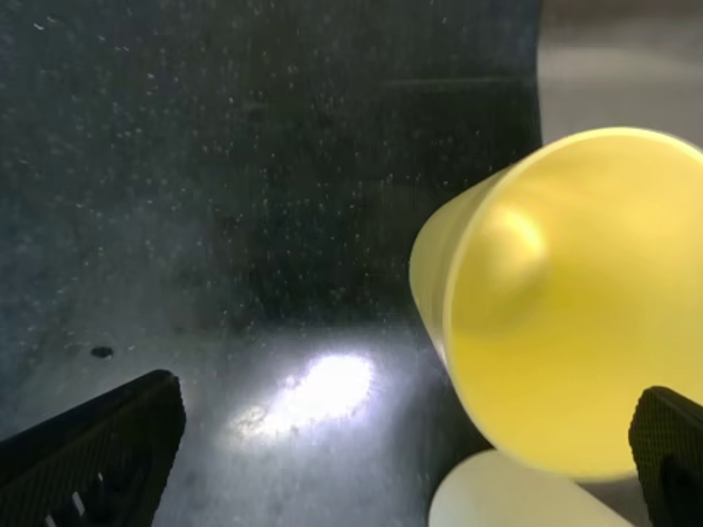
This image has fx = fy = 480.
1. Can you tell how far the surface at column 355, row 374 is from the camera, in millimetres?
180 millimetres.
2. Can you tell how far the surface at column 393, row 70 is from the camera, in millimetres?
173 millimetres.
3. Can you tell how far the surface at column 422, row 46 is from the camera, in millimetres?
174 millimetres.
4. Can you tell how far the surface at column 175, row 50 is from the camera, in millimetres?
164 millimetres.
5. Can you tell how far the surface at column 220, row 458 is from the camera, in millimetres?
176 millimetres.
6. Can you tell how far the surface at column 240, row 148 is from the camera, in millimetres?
169 millimetres.
